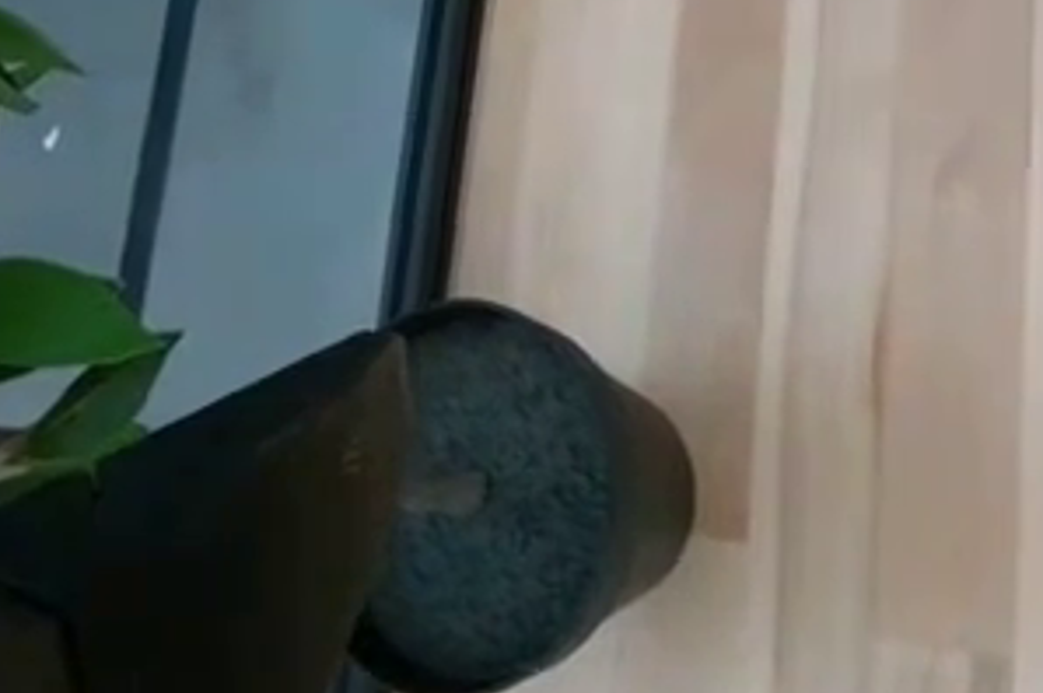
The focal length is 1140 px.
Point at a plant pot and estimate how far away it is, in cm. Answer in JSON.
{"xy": [554, 484], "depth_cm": 34.9}
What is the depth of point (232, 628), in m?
0.077
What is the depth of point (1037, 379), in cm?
37.2
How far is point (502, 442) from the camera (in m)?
0.360
